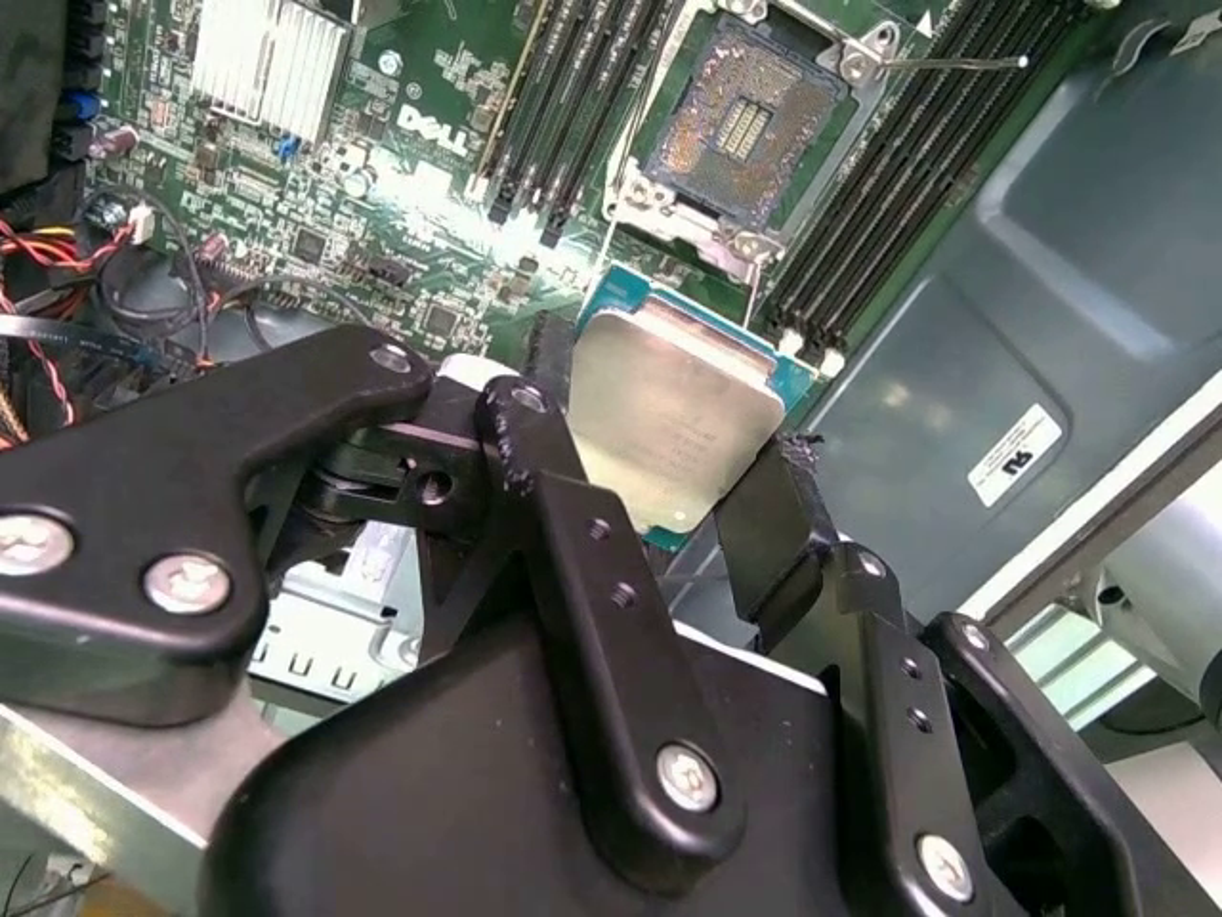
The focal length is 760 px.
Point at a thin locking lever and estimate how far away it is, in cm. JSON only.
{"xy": [955, 63], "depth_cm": 25.2}
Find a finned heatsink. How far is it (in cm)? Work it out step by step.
Position in the image: (268, 67)
Edge pixels: (198, 42), (335, 79)
Span in the image = sqrt((335 - 198)**2 + (79 - 42)**2) = 142 px
Actual span ~ 4.5 cm
Distance from the camera = focal length * actual span / span in the image = 760 * 4.5 / 142 = 24.1 cm
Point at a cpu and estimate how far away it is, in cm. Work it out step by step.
Position in the image: (669, 430)
Edge pixels: (571, 351), (748, 465)
Span in the image = sqrt((748 - 571)**2 + (465 - 351)**2) = 211 px
Actual span ~ 4.3 cm
Distance from the camera = focal length * actual span / span in the image = 760 * 4.3 / 211 = 15.5 cm
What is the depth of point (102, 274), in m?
0.29
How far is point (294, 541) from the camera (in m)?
0.10
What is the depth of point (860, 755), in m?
0.08
